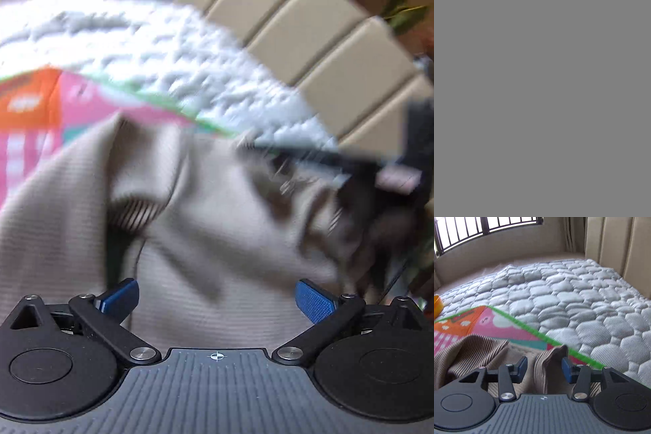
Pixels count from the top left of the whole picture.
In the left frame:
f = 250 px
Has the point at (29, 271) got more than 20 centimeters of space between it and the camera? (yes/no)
no
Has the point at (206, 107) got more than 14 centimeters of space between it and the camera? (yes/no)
yes
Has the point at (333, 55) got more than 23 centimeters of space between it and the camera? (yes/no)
yes
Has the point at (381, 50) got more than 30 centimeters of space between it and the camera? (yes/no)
yes
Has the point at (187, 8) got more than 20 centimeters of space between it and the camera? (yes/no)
yes
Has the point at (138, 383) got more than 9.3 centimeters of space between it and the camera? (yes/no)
no
